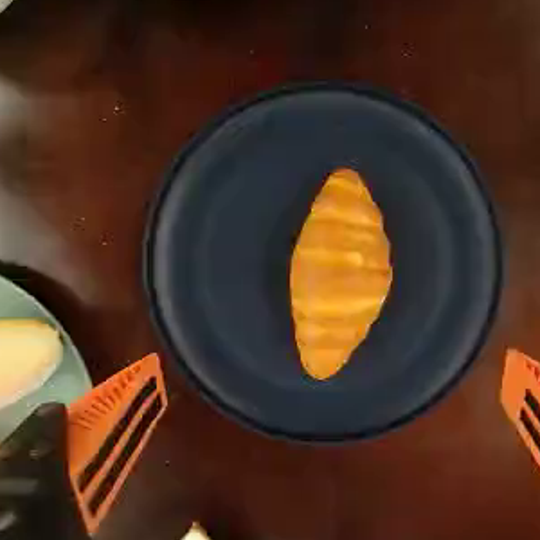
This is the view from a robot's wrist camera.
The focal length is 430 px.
Using depth, how far is the dark round plate located at x=233, y=204 from the croissant located at x=341, y=260 (inches)?
4.0 inches.

Tell me if the dark round plate located at x=233, y=204 would slide into a 20 inches opening without touching the sides. (Y/N)
Y.

How long is the croissant located at x=341, y=260 in actual size (inches)?
5.3 inches.

Is the croissant located at x=341, y=260 nearer to the camera than the dark round plate located at x=233, y=204, or the other way round?
The croissant.

